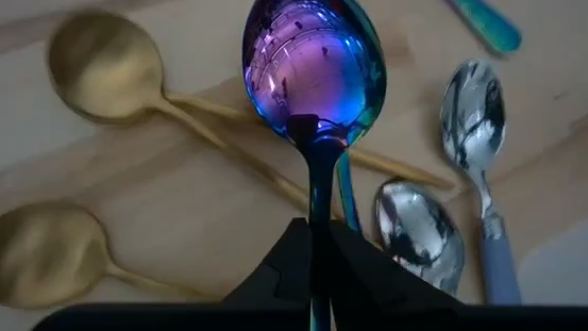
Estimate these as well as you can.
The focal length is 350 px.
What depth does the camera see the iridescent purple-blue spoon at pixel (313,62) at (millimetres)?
Around 94 millimetres.
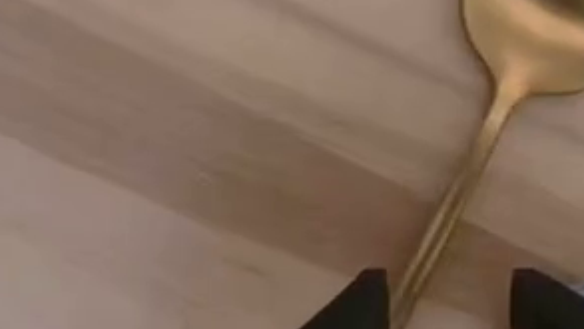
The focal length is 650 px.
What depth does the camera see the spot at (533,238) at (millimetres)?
Around 131 millimetres.
